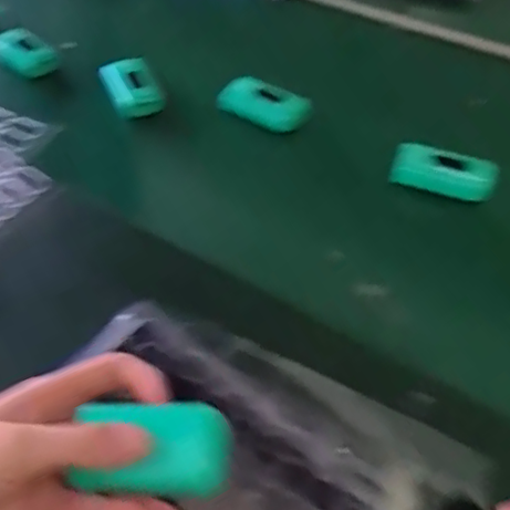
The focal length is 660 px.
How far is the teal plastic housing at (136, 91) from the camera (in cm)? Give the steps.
Edges: (119, 60), (147, 116)
Physical span ≈ 5.8 cm
Span in the image = √((147 − 119)² + (116 − 60)²) = 63 px
Distance from the camera = focal length × physical span ÷ span in the image = 660 × 5.8 ÷ 63 = 60.8 cm
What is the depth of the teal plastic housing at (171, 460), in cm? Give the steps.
Edges: (66, 471), (230, 470)
Physical span ≈ 7.0 cm
Span in the image = √((230 − 66)² + (471 − 470)²) = 164 px
Distance from the camera = focal length × physical span ÷ span in the image = 660 × 7.0 ÷ 164 = 28.2 cm
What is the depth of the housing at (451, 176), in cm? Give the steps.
Edges: (392, 160), (495, 185)
Physical span ≈ 8.3 cm
Span in the image = √((495 − 392)² + (185 − 160)²) = 106 px
Distance from the camera = focal length × physical span ÷ span in the image = 660 × 8.3 ÷ 106 = 51.7 cm
